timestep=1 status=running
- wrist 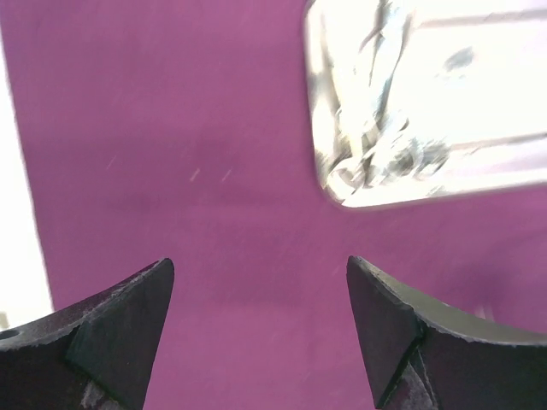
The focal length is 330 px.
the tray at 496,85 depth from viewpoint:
9.9 inches
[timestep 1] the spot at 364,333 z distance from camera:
4.8 inches
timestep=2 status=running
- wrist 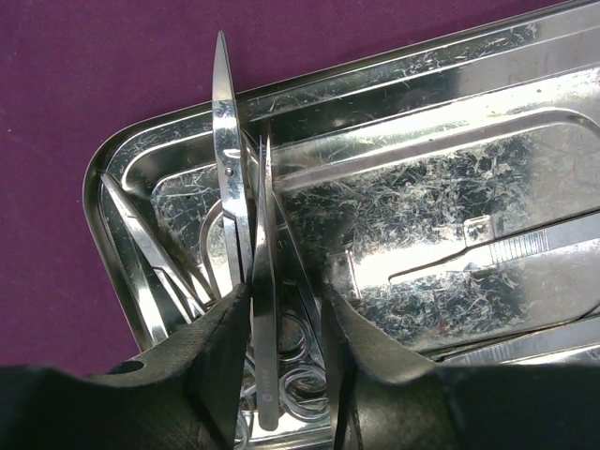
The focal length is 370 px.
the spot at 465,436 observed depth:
1.2 inches
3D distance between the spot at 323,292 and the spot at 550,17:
5.1 inches
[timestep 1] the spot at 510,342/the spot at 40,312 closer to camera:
the spot at 510,342
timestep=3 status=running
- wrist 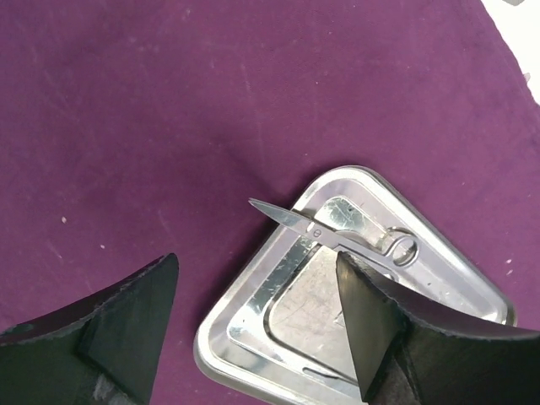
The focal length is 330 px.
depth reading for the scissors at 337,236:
8.2 inches
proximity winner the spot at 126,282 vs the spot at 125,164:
the spot at 126,282
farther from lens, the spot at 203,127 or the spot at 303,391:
the spot at 303,391
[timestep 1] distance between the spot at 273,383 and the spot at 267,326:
2.1 inches
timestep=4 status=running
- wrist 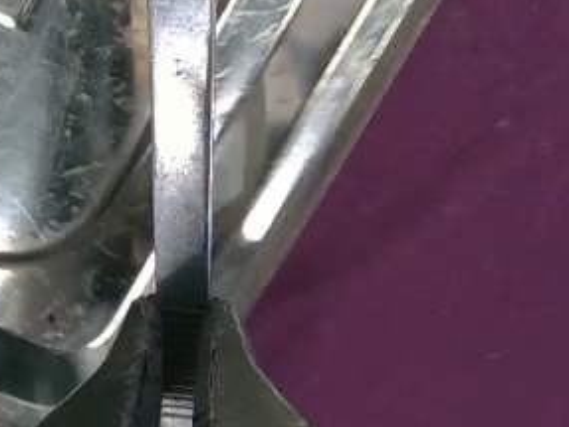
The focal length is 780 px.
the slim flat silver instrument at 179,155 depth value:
4.7 inches
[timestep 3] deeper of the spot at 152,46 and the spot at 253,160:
the spot at 253,160
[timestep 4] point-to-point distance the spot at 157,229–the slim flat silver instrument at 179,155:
0.5 inches
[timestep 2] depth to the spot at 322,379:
6.6 inches
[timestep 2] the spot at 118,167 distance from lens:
5.8 inches
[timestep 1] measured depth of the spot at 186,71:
9.1 inches
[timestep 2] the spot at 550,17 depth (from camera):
5.1 inches
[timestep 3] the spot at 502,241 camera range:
10.2 inches
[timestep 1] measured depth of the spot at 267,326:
10.7 inches
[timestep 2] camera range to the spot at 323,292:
5.4 inches
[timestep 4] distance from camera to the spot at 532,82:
7.0 inches
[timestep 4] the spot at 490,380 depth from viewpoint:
8.1 inches
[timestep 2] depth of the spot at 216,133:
5.4 inches
